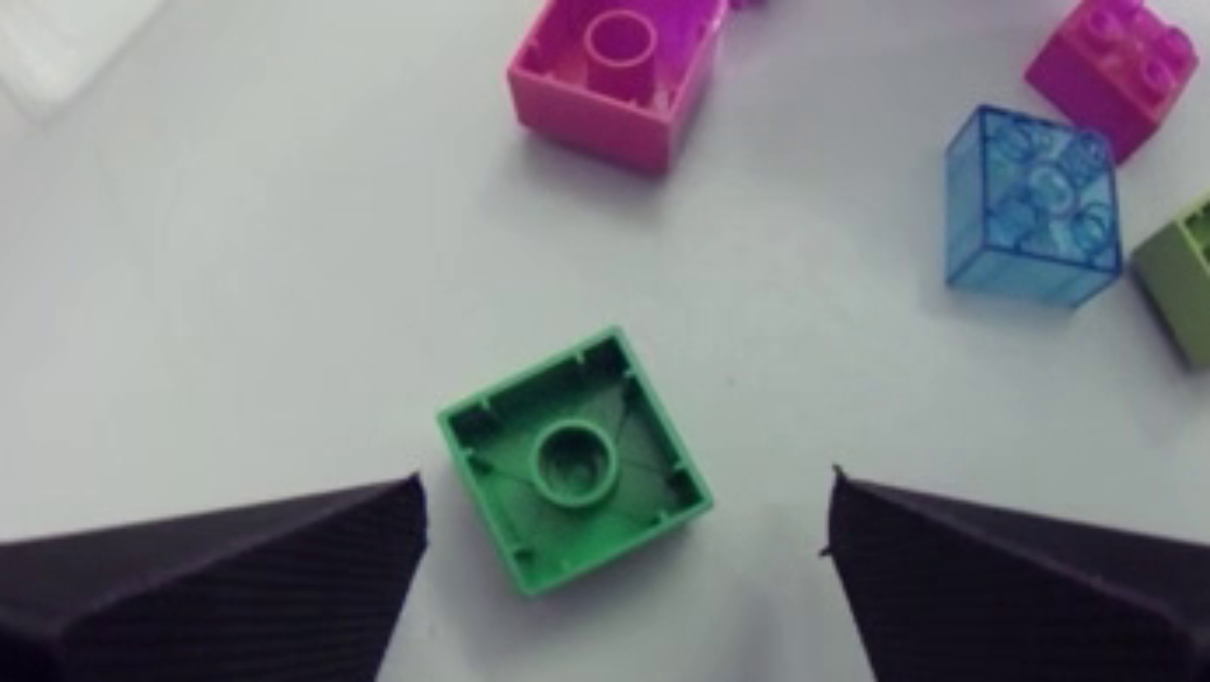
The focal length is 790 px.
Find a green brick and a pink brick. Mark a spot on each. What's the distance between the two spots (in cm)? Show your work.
Green brick: pixel (582, 484), depth ≈ 12.3 cm
Pink brick: pixel (1113, 68), depth ≈ 14.4 cm
Gap across the image ≈ 13.8 cm
Depth gap = 14.4 - 12.3 = 2.1 cm
Total distance = √(gap across the image² + depth gap²) = √(13.8² + 2.1²) = 14.0 cm
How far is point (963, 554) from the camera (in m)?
0.072
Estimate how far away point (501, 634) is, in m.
0.127
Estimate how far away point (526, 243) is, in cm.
15.1
